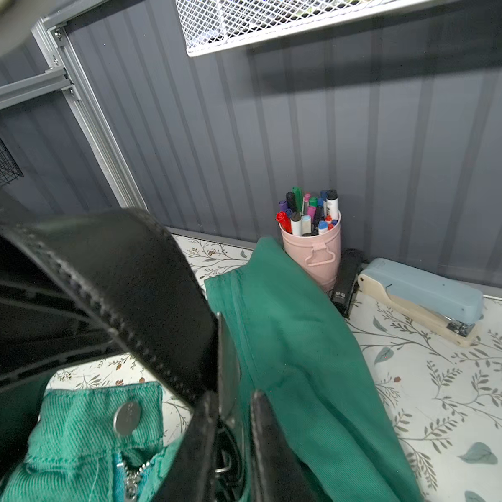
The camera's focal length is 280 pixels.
i need the depth for the blue stapler
Use mm. Format: JSON
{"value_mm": 349}

Measure the width of the blue stapler from the image. Use mm. Format: JSON
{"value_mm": 65}

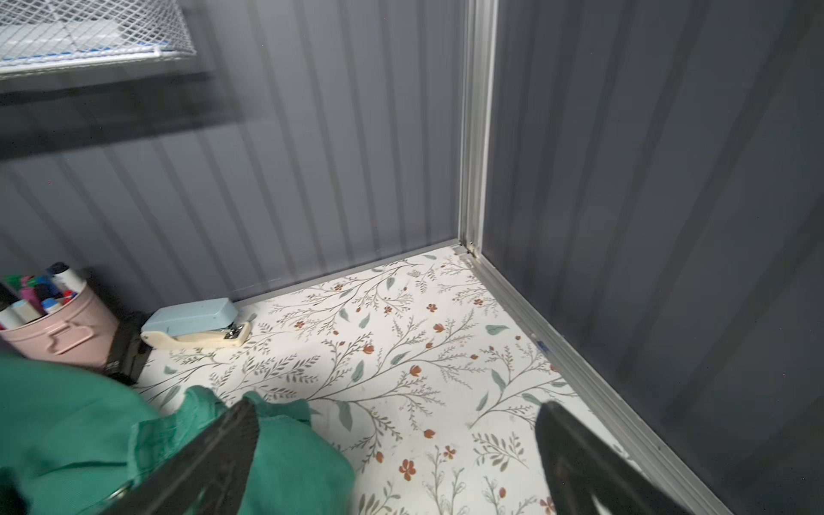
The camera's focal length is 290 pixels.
i need the depth for the pale blue stapler
Use mm. Format: JSON
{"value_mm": 417}

Measure the width of the pale blue stapler from the image. Use mm. Format: JSON
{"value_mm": 68}

